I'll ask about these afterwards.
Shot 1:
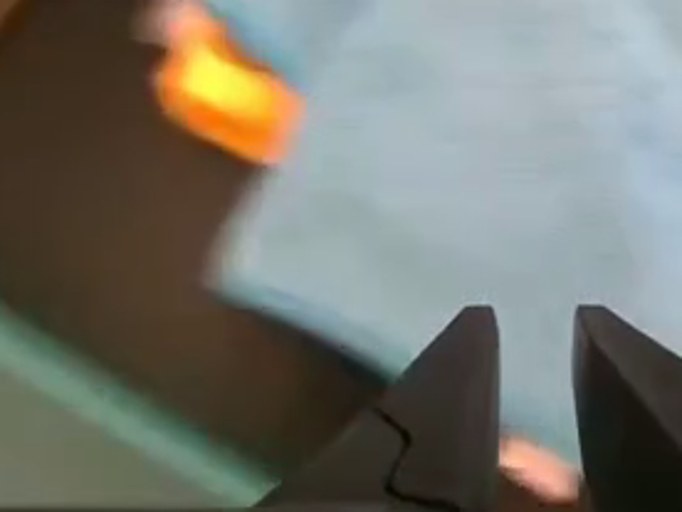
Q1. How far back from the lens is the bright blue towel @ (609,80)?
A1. 18.8cm

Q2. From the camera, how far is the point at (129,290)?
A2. 22.7cm

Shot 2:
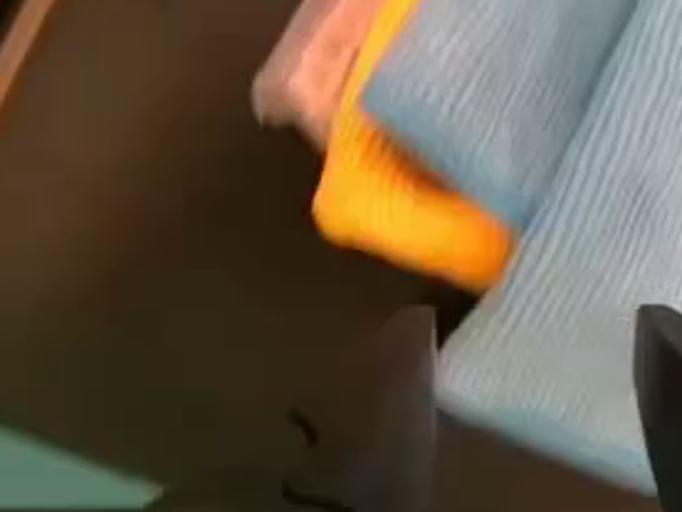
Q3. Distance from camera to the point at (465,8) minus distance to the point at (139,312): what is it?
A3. -4.5cm

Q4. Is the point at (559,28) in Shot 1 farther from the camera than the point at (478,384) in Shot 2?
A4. yes

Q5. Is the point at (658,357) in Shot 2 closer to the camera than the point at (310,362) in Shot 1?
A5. yes

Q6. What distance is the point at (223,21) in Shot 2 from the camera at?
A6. 16.5cm

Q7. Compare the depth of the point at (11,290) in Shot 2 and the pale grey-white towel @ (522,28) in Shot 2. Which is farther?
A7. the point at (11,290) in Shot 2

